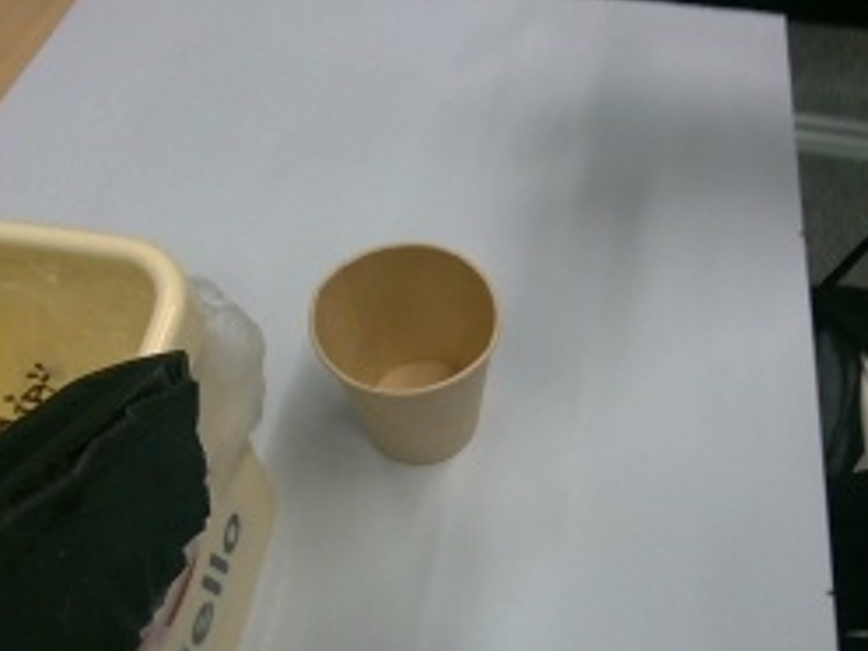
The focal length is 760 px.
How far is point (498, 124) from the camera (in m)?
0.471
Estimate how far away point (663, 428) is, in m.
0.358
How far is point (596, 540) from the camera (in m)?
0.329
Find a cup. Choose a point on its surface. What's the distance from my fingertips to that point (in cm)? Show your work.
Where the fingertips would meet: pixel (558, 407), depth ≈ 11.4 cm
Cup: pixel (404, 351), depth ≈ 36.9 cm
Forward = object depth - fingertip depth = 36.9 - 11.4 = 25.5 cm
Right of the fingertips ≈ -5.3 cm
Down from the fingertips ≈ -1.0 cm
Distance = sqrt(forward^2 + right^2 + down^2) = sqrt(25.5^2 + (-5.3)^2 + (-1.0)^2) = 26.1 cm
